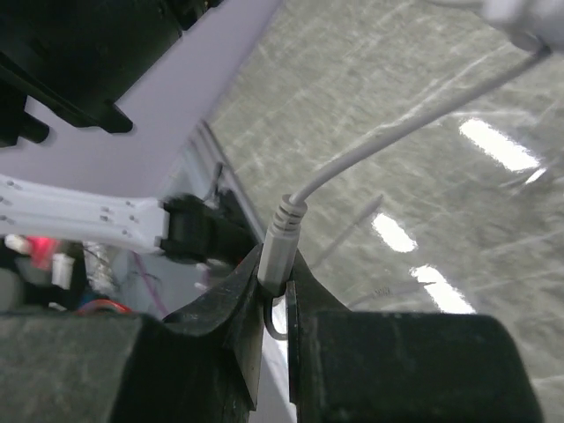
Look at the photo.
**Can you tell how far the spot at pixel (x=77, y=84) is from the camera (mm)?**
Somewhere near 115 mm.

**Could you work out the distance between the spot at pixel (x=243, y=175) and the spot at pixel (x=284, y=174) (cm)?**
Estimated: 9.6 cm.

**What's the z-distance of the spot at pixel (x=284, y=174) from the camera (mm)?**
Roughly 519 mm from the viewpoint.

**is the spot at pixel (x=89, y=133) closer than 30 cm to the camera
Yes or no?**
no

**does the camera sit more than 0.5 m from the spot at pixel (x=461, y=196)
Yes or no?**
no

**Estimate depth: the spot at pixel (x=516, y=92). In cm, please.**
It's roughly 32.1 cm from the lens.

